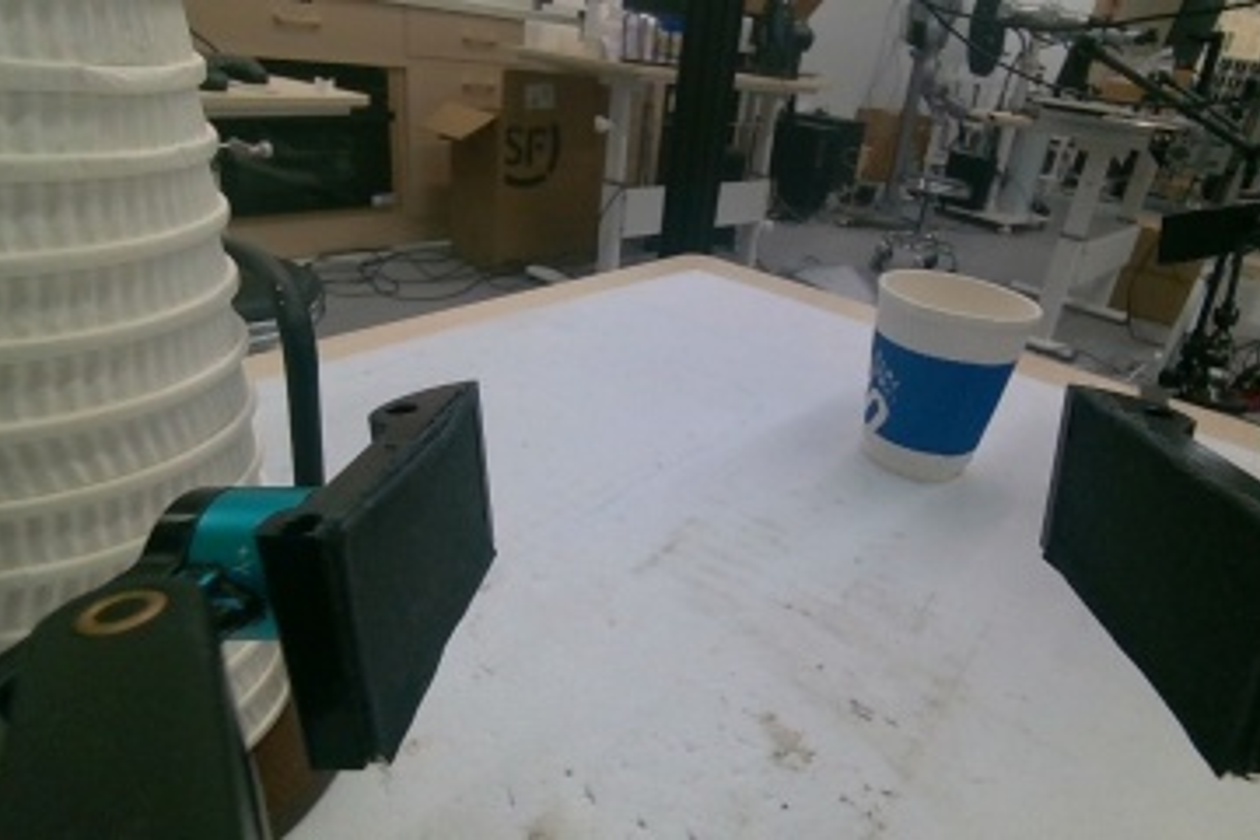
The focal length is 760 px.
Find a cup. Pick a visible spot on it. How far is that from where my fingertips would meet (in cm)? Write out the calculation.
Where the fingertips would meet: at (770, 460), depth ≈ 11.2 cm
Cup: at (953, 323), depth ≈ 34.3 cm
Ahead = object depth - fingertip depth = 34.3 - 11.2 = 23.1 cm
Right of the fingertips ≈ 10.5 cm
Down from the fingertips ≈ -4.8 cm
Distance = √(ahead² + right² + down²) = √(23.1² + 10.5² + (-4.8)²) = 25.8 cm
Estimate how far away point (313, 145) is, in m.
2.411
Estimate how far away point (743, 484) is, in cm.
36.3
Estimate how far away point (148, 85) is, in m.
0.127
